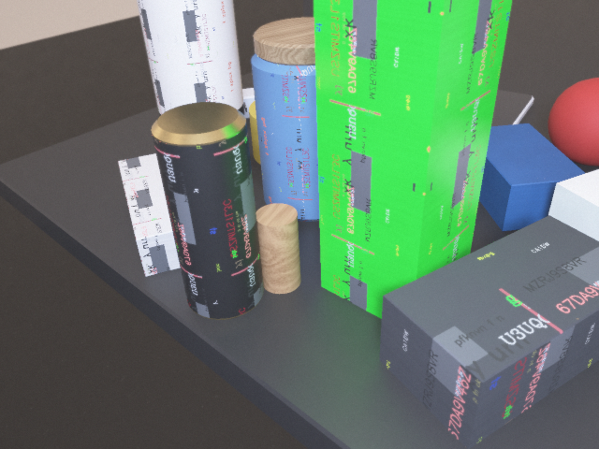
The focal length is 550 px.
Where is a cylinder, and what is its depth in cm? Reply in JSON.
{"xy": [279, 247], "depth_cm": 35.9}
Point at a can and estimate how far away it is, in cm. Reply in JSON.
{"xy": [211, 206], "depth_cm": 30.8}
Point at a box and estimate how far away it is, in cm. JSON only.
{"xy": [521, 176], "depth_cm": 41.7}
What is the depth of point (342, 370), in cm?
32.3
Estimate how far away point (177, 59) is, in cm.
50.2
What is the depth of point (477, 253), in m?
0.325
